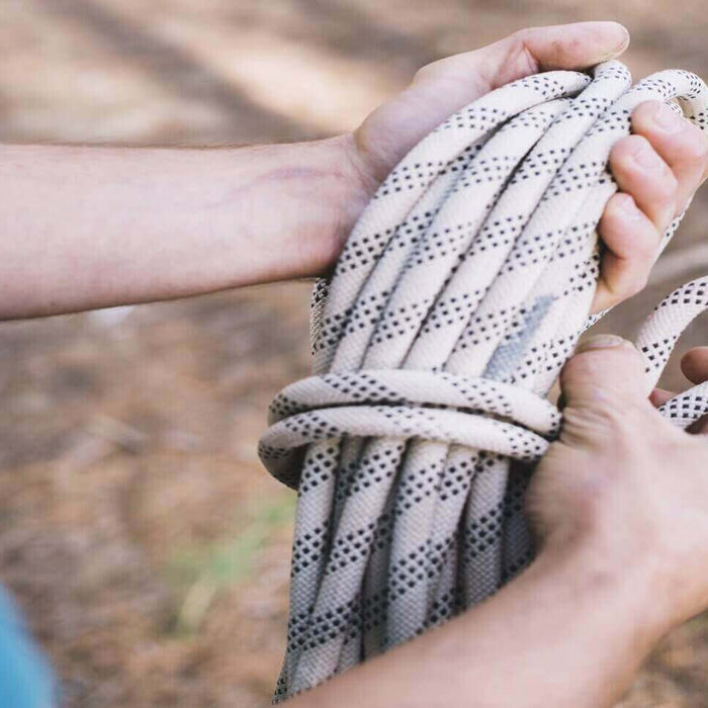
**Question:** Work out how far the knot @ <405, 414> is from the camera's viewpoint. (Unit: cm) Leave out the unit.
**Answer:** 48.7

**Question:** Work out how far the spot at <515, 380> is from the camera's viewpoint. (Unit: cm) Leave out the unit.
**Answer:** 50.0

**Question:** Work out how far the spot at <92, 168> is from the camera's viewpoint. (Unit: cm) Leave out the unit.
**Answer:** 60.6

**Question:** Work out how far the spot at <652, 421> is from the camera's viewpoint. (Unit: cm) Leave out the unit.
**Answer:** 49.3

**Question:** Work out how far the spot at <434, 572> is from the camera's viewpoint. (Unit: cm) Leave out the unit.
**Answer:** 49.1

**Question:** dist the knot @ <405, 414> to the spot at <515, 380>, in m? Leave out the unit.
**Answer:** 0.039

